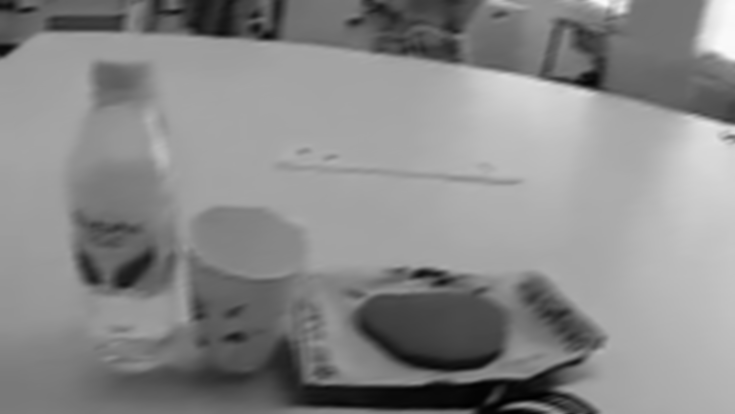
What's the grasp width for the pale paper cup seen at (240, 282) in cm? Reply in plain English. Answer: Best guess: 5.4 centimetres.
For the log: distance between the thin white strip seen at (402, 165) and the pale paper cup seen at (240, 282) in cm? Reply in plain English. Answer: I get 38.2 centimetres.
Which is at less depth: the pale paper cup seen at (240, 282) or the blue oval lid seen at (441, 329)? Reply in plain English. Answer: Looks like the pale paper cup.
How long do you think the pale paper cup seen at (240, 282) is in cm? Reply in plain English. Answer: Maybe 9.4 centimetres.
